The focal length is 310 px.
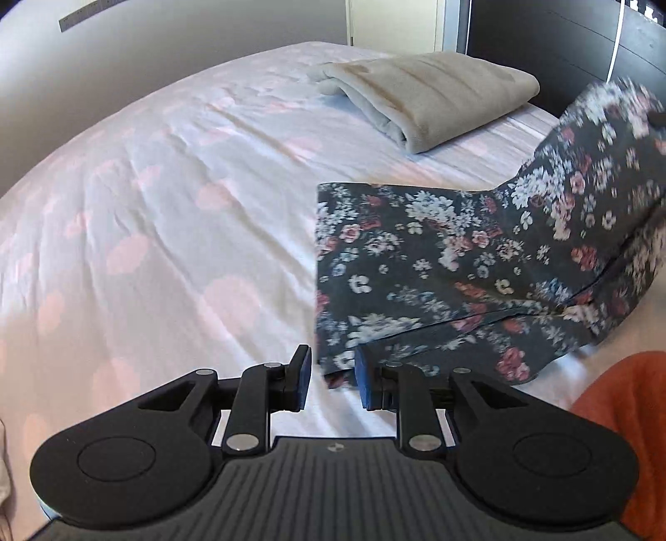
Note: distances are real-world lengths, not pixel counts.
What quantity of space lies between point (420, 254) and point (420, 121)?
0.236 metres

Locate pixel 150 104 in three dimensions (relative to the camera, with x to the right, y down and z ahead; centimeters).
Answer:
(-55.3, -52.0, 69.8)

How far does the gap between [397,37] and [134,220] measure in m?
2.015

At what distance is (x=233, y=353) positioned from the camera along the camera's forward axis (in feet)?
0.813

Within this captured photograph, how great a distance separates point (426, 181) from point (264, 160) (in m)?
0.229

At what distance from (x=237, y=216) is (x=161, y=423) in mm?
316

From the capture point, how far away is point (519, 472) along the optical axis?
1.72 inches

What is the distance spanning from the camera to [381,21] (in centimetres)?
150.8

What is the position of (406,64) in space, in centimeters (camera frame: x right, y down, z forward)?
(13.4, -39.2, 45.8)

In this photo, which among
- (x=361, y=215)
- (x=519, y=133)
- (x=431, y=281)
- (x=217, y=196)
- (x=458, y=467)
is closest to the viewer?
(x=458, y=467)

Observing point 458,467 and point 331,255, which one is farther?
point 331,255

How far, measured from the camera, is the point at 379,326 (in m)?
0.231

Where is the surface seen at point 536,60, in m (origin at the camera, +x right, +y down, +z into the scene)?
(1.056, -1.130, 1.039)

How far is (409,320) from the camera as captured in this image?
0.760ft

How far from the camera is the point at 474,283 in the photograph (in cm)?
25.6

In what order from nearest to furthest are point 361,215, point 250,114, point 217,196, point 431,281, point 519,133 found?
point 431,281 < point 361,215 < point 217,196 < point 519,133 < point 250,114

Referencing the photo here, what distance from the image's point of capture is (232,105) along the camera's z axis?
0.572 metres

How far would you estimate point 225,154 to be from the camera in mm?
435

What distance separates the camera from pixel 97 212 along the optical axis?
0.380 m

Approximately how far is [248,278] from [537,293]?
281 millimetres

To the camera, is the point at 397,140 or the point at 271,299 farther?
the point at 397,140

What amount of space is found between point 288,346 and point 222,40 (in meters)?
1.863
